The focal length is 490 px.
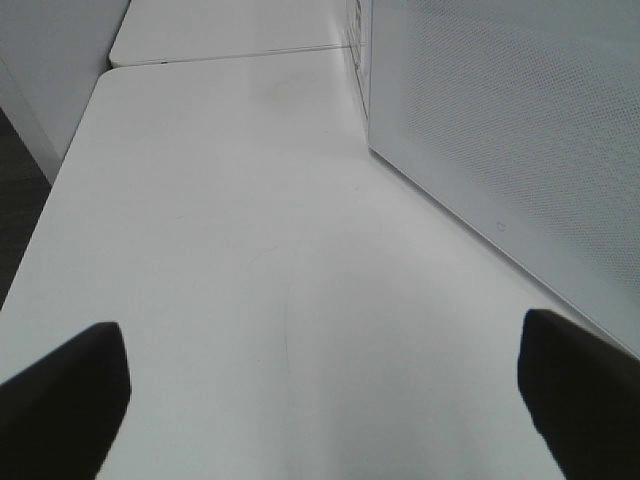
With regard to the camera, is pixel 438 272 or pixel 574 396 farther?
pixel 438 272

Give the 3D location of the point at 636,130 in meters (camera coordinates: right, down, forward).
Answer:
(0.181, -0.050, 0.283)

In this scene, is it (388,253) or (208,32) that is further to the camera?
(208,32)

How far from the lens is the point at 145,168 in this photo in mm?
562

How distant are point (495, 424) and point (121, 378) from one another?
0.298 metres

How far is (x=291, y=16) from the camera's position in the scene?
794 millimetres

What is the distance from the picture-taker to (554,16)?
29.4cm

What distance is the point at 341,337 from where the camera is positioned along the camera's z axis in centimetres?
39.5

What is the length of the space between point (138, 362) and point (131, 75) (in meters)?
0.463

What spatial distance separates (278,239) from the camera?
47.4 cm

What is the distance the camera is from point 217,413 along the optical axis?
360 millimetres

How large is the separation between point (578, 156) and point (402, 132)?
0.185 m

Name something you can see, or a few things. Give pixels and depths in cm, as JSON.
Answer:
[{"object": "open door", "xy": [520, 131], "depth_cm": 35.6}]

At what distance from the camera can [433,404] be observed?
13.92 inches

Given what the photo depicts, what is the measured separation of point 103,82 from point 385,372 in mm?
570

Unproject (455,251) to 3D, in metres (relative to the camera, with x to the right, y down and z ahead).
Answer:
(0.125, 0.030, 0.449)

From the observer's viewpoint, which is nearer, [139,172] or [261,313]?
[261,313]

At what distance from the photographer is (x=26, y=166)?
1946 mm
